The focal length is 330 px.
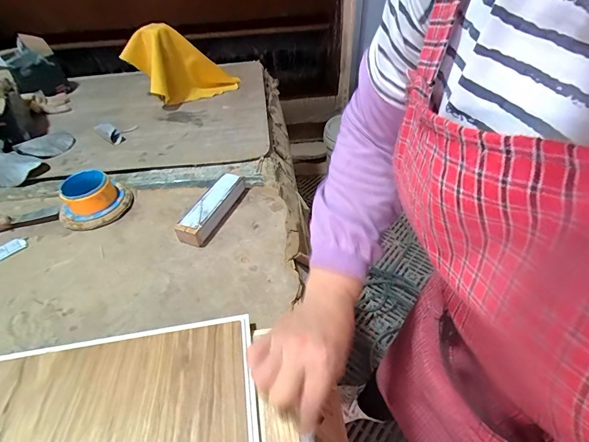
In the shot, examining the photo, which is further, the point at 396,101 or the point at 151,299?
the point at 151,299

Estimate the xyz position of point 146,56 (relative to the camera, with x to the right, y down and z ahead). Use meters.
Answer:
(-0.436, -0.485, 0.967)

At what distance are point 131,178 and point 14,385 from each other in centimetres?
40.7

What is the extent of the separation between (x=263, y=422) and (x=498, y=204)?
0.29 m

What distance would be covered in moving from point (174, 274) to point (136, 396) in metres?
0.17

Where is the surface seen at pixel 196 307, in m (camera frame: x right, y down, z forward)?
(-0.127, 0.112, 0.423)

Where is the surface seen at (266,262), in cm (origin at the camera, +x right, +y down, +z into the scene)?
(-4.1, 6.0, 47.8)

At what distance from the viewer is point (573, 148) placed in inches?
4.09

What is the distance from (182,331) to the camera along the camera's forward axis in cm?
37.2

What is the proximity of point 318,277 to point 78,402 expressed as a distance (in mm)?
264

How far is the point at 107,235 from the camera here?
515mm

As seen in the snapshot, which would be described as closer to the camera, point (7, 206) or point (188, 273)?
point (188, 273)

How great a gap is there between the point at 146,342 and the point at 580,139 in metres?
0.40

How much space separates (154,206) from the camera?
567 mm

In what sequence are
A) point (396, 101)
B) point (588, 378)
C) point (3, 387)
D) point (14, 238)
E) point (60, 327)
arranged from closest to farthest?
1. point (588, 378)
2. point (396, 101)
3. point (3, 387)
4. point (60, 327)
5. point (14, 238)

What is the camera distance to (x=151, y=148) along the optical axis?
28.58 inches

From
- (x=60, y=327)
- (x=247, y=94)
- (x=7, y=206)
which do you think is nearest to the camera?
(x=60, y=327)

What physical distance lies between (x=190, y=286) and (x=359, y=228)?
247 millimetres

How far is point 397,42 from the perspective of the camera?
260 millimetres

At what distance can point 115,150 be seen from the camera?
0.72 metres

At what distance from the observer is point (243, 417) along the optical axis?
1.027ft

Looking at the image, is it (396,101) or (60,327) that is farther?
(60,327)

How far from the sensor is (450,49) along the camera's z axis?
187 mm
